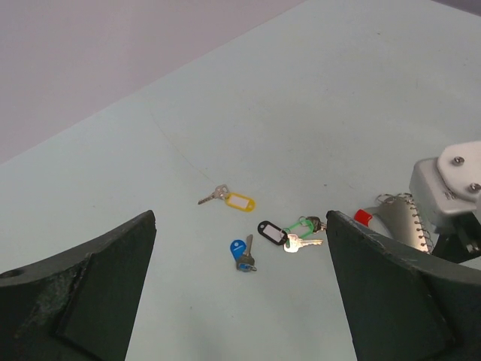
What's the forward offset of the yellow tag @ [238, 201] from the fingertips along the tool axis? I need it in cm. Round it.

18 cm

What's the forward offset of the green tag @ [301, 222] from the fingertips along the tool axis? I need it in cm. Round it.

14 cm

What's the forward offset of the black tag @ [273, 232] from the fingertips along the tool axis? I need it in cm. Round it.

13 cm

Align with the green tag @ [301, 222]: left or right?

right

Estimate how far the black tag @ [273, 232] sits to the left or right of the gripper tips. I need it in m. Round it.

right by 0.04 m

